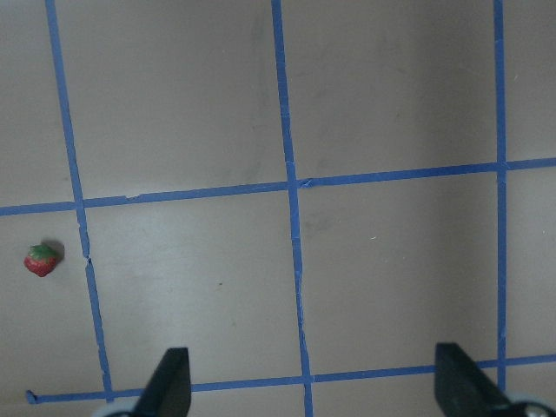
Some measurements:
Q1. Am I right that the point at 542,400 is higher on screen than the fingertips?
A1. no

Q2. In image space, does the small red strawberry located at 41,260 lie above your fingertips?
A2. yes

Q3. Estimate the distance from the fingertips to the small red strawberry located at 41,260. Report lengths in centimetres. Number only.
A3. 39.2

